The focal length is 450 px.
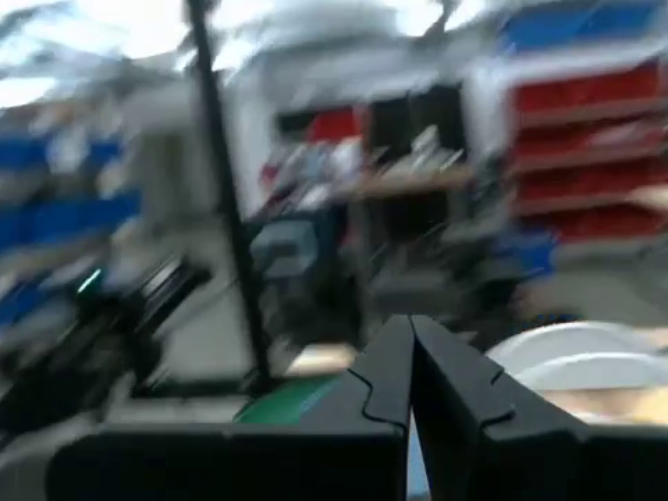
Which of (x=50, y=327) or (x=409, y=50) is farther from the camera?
(x=409, y=50)

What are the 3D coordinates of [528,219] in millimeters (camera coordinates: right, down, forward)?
(1484, -240, 3310)

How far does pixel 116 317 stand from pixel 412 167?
1.993 m

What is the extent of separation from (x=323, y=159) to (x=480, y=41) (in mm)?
2191

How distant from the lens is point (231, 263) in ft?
2.369

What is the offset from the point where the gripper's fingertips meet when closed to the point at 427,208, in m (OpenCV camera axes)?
(0.738, -0.359, 3.436)

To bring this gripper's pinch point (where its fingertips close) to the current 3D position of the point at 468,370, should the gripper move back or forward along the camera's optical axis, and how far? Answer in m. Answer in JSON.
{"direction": "back", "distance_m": 0.037}

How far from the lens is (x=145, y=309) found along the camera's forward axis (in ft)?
2.749

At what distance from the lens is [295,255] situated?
2.520m

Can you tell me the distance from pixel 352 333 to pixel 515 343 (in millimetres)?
2400

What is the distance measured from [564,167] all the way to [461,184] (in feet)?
4.496

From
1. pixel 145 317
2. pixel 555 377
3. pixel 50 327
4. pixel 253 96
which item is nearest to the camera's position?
pixel 555 377

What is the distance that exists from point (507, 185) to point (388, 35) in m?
1.736

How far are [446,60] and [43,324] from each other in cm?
385.8

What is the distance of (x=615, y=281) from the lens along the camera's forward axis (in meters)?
2.982

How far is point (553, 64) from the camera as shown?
125.39 inches

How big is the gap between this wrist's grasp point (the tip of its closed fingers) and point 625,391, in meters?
0.288

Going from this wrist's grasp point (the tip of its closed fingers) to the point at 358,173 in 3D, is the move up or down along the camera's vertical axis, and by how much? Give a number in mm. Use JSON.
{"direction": "up", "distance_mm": 450}

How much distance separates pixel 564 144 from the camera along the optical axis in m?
3.174

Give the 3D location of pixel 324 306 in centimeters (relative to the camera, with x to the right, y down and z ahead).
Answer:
(-5.0, 34.4, 274.7)

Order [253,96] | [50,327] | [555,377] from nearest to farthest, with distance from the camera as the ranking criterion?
1. [555,377]
2. [50,327]
3. [253,96]

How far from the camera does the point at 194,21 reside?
661mm

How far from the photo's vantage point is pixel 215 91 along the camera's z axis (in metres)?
0.677

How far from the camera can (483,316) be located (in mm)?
534

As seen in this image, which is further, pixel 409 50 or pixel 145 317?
pixel 409 50

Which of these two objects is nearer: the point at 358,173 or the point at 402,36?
the point at 358,173

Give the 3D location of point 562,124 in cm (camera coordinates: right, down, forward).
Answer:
(168.5, -92.8, 316.1)
